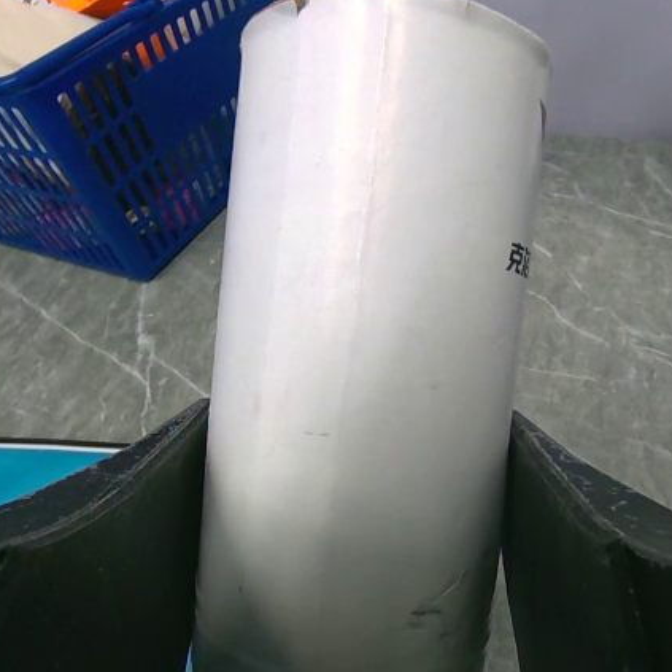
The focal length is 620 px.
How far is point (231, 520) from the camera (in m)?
0.104
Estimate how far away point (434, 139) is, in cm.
10.0
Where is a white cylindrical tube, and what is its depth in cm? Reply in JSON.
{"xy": [391, 110], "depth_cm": 9.9}
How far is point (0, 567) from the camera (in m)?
0.060
